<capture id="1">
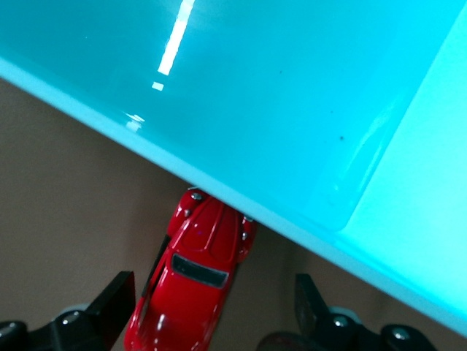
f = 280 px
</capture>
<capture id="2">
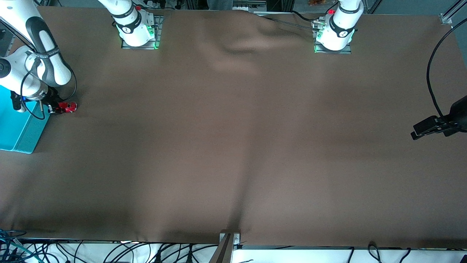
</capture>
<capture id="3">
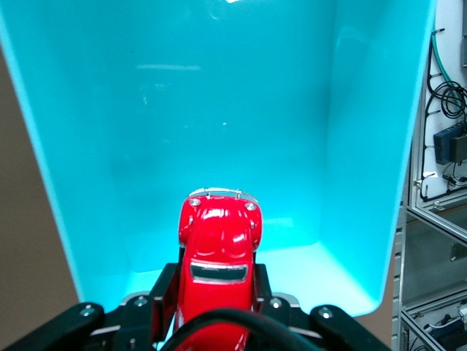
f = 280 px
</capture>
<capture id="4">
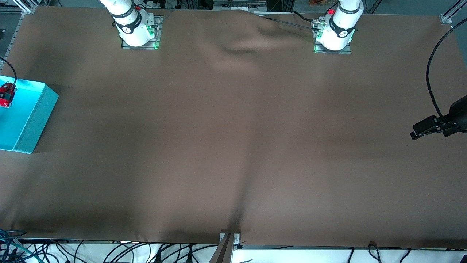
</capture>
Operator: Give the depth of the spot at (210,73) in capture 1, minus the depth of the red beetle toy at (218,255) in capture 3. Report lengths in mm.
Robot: 29mm
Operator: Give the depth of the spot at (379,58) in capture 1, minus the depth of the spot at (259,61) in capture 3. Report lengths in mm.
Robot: -63mm
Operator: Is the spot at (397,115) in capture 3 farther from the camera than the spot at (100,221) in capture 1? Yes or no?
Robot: yes
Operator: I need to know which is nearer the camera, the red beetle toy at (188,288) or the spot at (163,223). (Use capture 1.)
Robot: the red beetle toy at (188,288)
